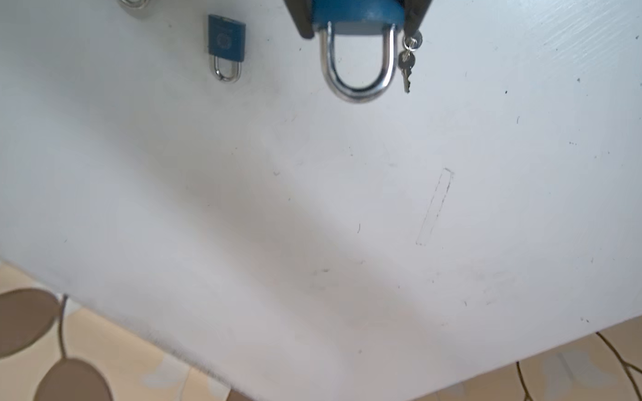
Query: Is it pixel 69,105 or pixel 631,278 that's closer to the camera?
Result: pixel 69,105
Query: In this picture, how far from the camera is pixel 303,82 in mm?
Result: 248 mm
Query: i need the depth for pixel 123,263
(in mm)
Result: 376 mm
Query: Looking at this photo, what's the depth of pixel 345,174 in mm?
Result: 290 mm
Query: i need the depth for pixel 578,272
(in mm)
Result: 335 mm
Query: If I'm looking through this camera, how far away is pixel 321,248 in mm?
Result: 343 mm
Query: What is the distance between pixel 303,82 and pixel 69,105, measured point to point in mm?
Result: 193 mm
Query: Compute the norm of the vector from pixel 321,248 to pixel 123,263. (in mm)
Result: 222 mm
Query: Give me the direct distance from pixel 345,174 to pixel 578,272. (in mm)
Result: 306 mm
